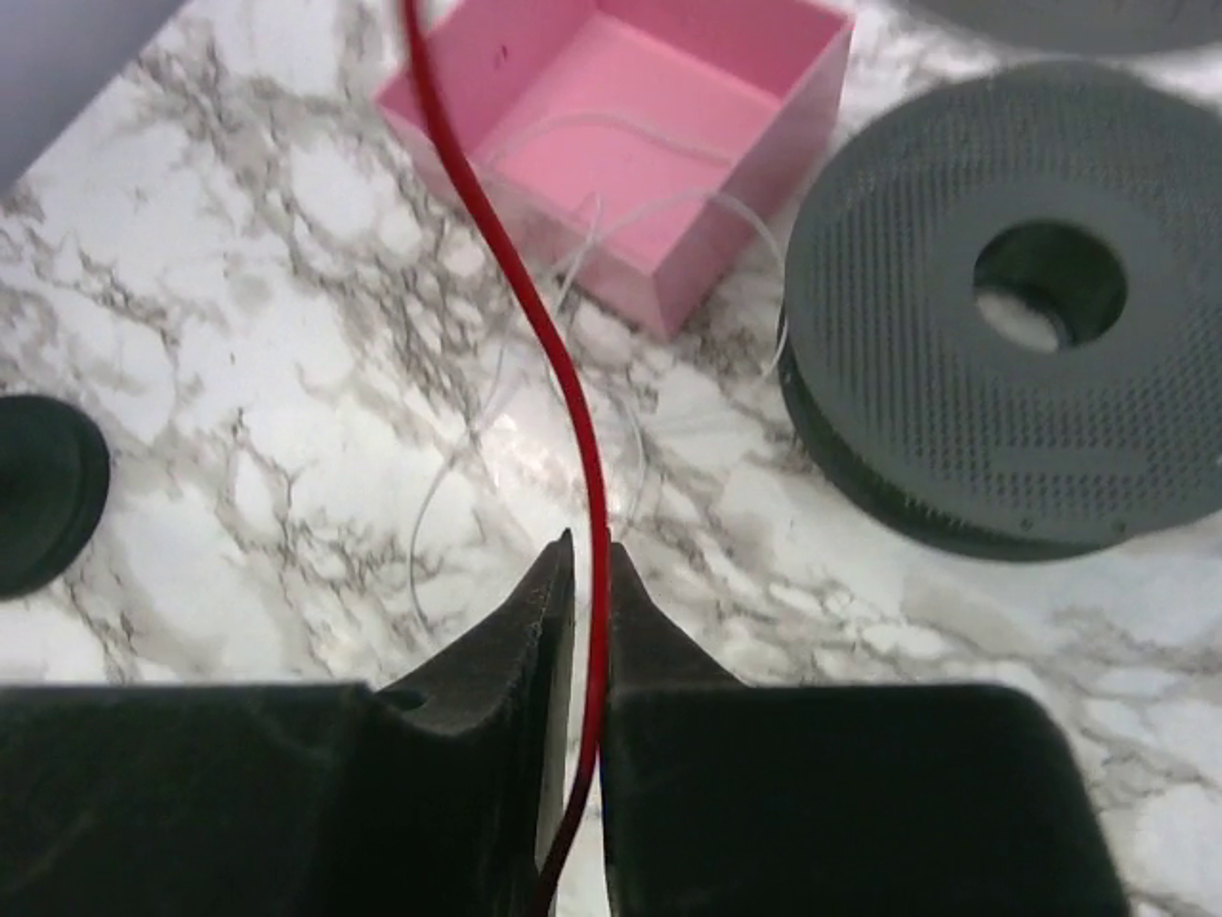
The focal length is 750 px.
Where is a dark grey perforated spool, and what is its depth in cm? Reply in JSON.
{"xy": [995, 447], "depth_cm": 27.1}
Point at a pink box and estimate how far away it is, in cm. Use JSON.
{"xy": [600, 109], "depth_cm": 41.3}
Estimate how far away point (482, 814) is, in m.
0.057
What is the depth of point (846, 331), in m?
0.292
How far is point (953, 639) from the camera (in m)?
0.318
